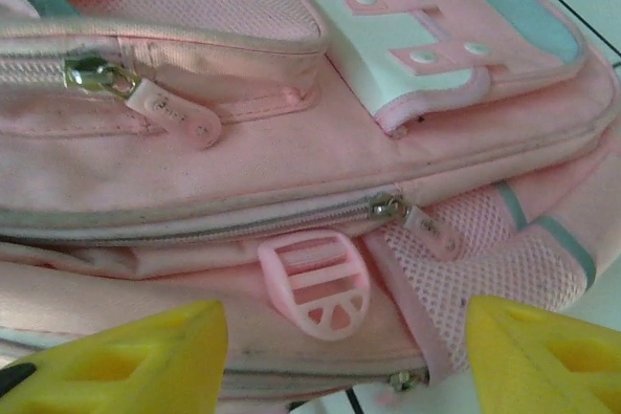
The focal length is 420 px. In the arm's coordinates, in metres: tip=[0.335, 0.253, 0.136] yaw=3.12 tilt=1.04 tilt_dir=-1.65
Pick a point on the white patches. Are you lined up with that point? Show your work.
White patches: at (356, 26)
Where the gripper would land if it went straight down: (328, 357)
Offset right in the image ~ 0.014 m
Offset up in the image ~ 0.153 m
Image right, in the arm's axes = (cos(yaw), sin(yaw)) = (cos(3.12), sin(3.12)) = (-1.000, 0.022)
Image up, in the arm's axes = (-sin(yaw), cos(yaw)) = (-0.022, -1.000)
Move = offset right * image right + offset up * image up = 0.014 * (-1.000, 0.022) + 0.153 * (-0.022, -1.000) = (-0.017, -0.153) m
New position = tip + move = (0.335, 0.253) + (-0.017, -0.153) = (0.318, 0.100) m
Distance to move = sqrt((-0.017)**2 + (-0.153)**2) = 0.154 m
Lined up (within 0.02 m)? 0.154 >= 0.02, so no
